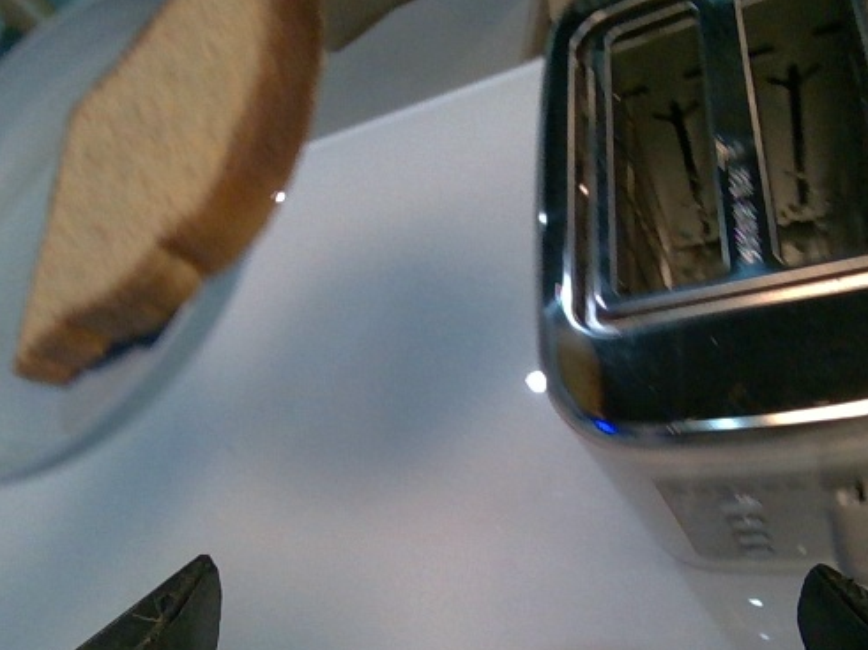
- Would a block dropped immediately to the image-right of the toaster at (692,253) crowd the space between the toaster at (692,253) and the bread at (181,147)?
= no
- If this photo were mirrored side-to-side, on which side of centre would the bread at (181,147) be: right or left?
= right
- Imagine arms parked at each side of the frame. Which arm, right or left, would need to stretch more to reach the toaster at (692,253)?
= left
